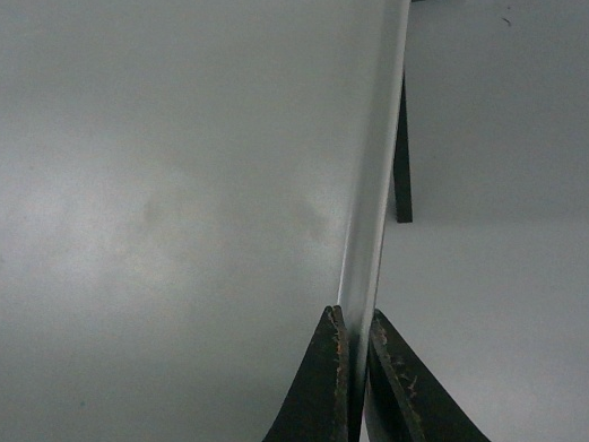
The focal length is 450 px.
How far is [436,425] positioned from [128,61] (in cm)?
13.2

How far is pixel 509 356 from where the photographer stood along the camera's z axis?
2.863 feet

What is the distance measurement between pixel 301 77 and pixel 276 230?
0.046 meters

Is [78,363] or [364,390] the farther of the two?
[78,363]

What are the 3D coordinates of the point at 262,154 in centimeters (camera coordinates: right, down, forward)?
(-0.8, -1.8, 12.3)

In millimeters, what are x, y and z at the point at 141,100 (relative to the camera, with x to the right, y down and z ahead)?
(-46, -36, 137)

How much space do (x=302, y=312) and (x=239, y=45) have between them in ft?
0.268

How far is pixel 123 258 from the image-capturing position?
0.400 feet

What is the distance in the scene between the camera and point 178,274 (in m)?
0.117

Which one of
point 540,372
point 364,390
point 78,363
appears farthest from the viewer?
point 540,372

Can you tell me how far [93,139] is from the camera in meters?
0.136

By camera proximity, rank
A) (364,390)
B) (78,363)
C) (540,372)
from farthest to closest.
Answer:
1. (540,372)
2. (78,363)
3. (364,390)

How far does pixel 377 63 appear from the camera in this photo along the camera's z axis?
126mm

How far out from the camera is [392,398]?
72mm

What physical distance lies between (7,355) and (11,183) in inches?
1.98

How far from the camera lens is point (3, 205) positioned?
136 millimetres

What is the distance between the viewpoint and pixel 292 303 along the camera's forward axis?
10.9 centimetres

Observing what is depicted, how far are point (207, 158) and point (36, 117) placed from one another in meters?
0.061

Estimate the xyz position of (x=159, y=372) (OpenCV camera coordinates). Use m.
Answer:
(-0.033, 0.037, 0.111)

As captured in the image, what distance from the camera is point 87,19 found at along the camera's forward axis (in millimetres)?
151

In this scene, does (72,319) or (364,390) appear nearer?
(364,390)
